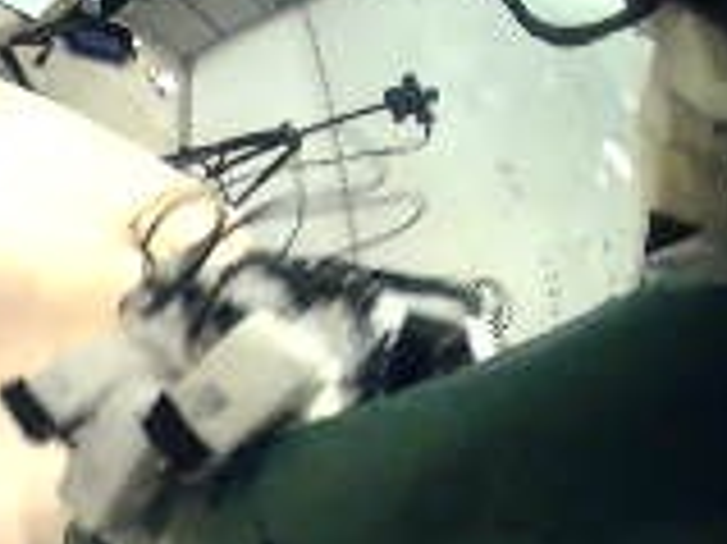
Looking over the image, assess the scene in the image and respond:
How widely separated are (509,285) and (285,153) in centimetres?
77.5

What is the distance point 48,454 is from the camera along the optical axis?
240 mm

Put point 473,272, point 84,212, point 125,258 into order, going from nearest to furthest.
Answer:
point 84,212 < point 125,258 < point 473,272

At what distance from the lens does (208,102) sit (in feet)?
5.926

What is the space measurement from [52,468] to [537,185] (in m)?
1.454

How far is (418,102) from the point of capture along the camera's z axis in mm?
880

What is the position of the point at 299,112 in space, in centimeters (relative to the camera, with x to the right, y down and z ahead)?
(-25.0, -75.0, 159.0)

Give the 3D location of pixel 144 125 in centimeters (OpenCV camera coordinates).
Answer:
(-100.8, -82.3, 151.9)

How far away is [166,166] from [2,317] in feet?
1.479

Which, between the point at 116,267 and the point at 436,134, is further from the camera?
the point at 436,134

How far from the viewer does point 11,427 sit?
0.692 feet

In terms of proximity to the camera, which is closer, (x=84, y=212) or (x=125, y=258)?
(x=84, y=212)

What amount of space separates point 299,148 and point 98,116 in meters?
1.031

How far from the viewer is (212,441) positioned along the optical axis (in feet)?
0.170

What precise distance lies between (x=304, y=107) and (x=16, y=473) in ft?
5.586

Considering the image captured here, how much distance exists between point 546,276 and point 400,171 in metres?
0.616

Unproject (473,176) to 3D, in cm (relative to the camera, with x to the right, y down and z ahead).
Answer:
(38.8, -34.7, 126.7)

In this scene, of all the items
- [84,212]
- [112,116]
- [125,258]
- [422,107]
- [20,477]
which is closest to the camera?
[20,477]

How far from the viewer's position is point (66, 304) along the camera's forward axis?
338 mm

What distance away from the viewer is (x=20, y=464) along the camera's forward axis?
0.203 meters

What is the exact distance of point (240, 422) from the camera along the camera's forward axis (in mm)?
54

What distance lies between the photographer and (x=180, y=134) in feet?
5.899

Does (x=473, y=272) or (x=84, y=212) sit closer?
(x=84, y=212)
